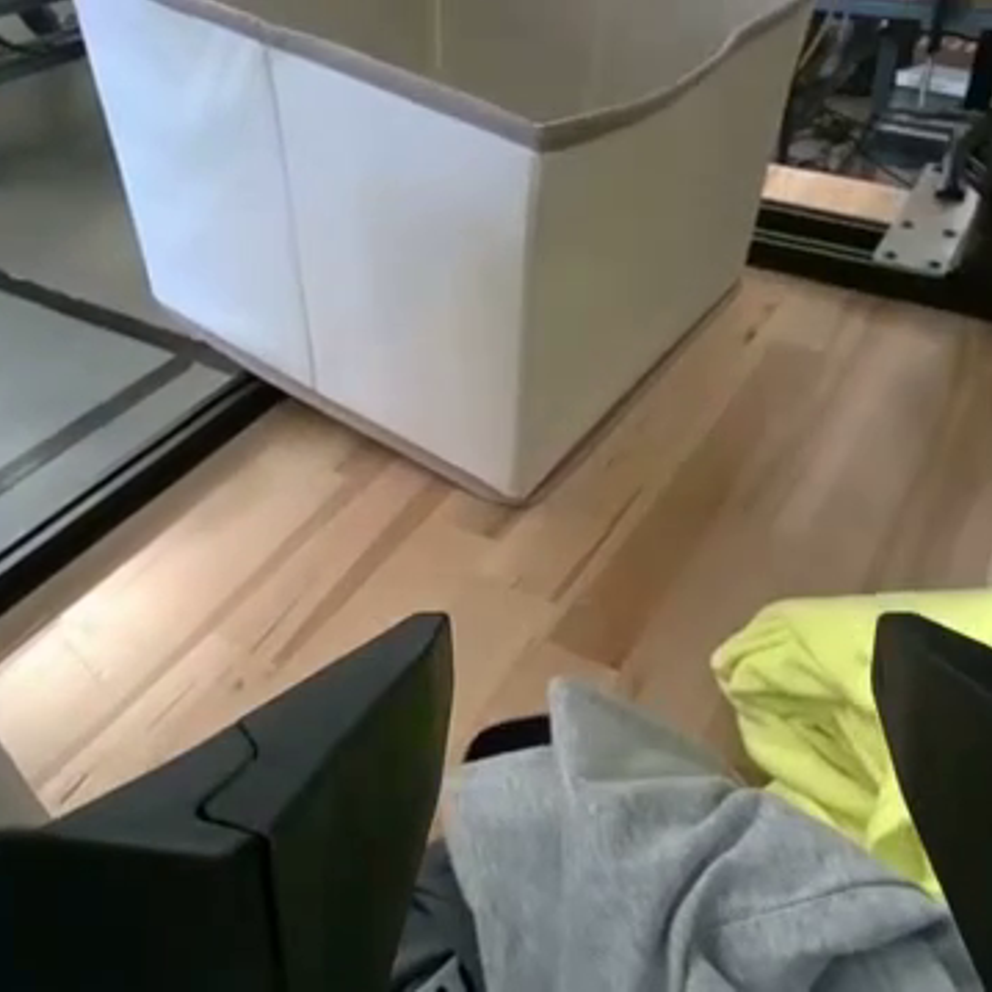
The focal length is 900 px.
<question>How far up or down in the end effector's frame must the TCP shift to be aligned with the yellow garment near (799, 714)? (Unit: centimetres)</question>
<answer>13.4 cm down.</answer>
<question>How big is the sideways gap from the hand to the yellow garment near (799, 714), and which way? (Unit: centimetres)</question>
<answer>6.6 cm to the right.</answer>
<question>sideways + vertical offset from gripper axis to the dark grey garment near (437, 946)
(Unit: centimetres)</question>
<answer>6.2 cm to the left and 18.3 cm down.</answer>
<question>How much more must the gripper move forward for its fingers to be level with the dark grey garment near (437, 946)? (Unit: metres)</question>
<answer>~0.130 m.</answer>
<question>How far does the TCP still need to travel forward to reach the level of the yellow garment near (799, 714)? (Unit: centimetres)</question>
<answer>~19.3 cm.</answer>
